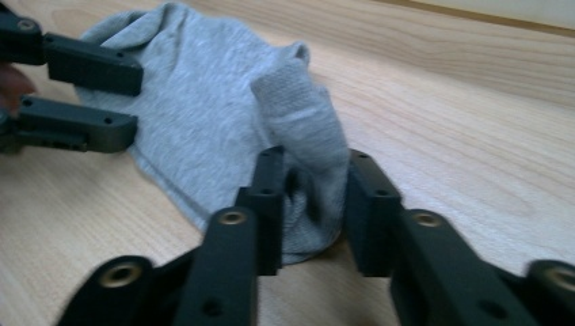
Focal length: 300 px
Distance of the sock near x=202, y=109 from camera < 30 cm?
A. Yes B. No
A.
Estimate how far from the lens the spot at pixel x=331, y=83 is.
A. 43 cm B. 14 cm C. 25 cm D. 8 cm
B.
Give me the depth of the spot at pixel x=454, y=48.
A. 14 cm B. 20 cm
A.
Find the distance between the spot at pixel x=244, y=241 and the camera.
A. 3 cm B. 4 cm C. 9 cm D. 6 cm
D.
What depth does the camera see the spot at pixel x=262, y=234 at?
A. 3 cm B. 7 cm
B.
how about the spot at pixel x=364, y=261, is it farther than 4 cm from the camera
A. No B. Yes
B.
